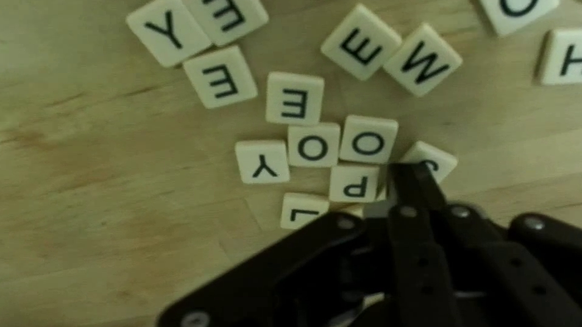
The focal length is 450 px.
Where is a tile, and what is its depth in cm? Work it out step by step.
Location: (163, 23)
Edges: (150, 2), (185, 59)
Size in pixels = √((185 - 150)² + (59 - 2)²) = 67 px
Physical size ≈ 1.9 cm
Distance from the camera = focal length × physical size / size in pixels = 450 × 1.9 / 67 = 12.8 cm
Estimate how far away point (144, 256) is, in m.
0.208
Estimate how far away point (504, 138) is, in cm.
16.5
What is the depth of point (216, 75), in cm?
14.2
